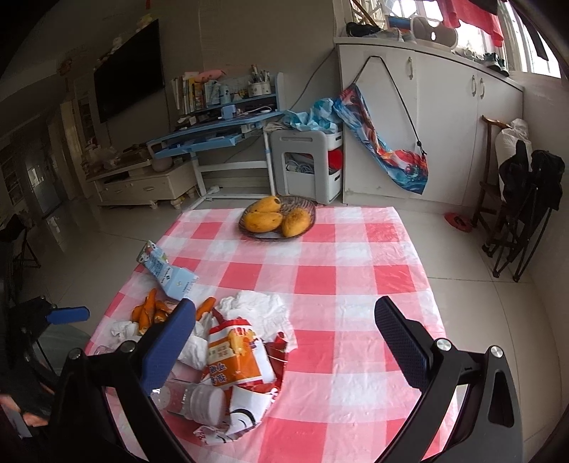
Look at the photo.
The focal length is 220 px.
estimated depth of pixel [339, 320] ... 244 millimetres
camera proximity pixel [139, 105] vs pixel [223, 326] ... pixel [223, 326]
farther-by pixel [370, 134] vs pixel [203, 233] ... 518 millimetres
